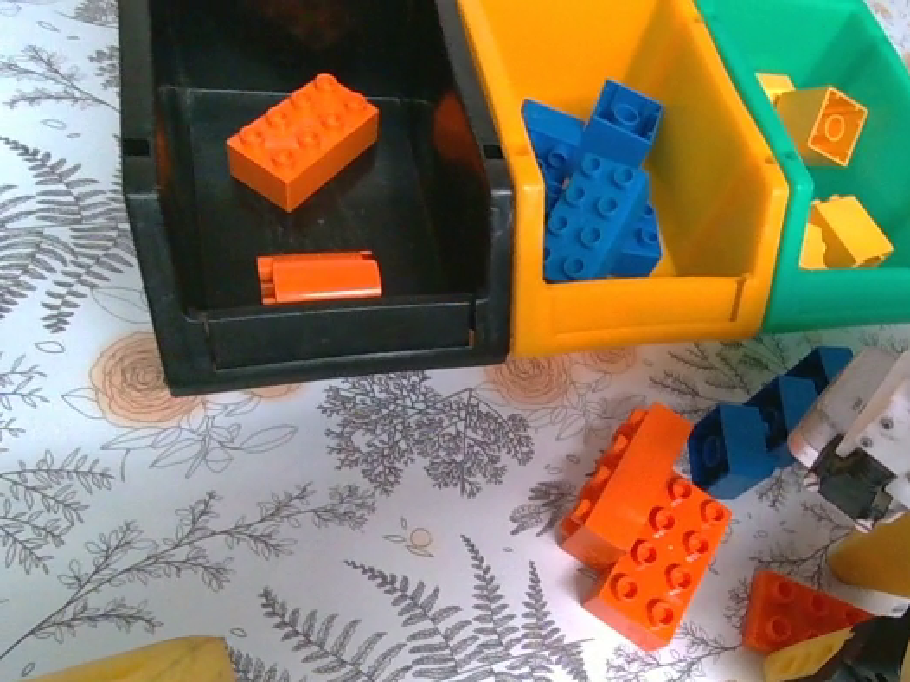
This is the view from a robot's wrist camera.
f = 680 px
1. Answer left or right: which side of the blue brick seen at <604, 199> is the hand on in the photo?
Left
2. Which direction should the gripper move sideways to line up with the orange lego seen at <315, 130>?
Left
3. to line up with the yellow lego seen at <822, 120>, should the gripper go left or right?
Right
